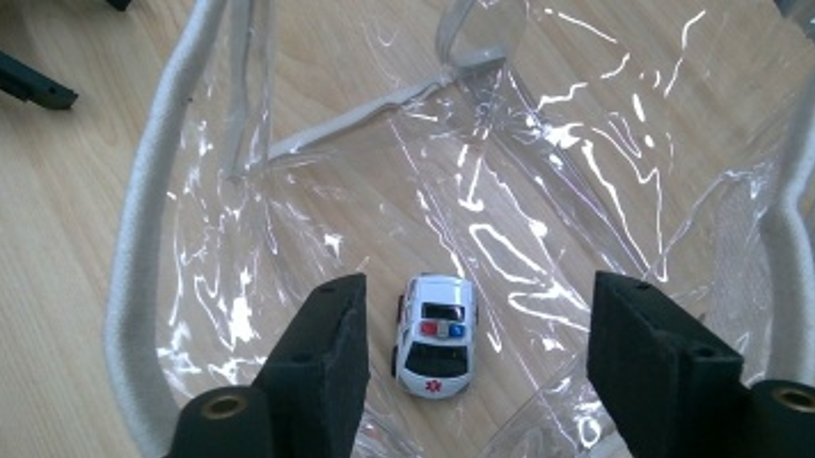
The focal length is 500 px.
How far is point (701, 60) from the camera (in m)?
0.357
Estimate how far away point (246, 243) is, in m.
0.280
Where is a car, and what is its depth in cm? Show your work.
Location: (438, 314)
Edge pixels: (431, 397), (438, 276)
Size in pixels = √((438 - 431)² + (397 - 276)²) = 121 px
Actual size ≈ 6.0 cm
Depth = focal length · actual size / size in pixels = 500 · 6.0 / 121 = 24.8 cm
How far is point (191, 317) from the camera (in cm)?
26.5
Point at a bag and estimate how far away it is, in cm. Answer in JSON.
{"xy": [511, 143], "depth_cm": 31.8}
